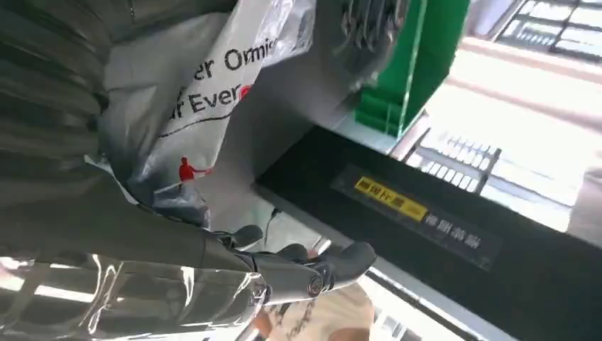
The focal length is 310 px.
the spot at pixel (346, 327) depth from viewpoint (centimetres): 84.5
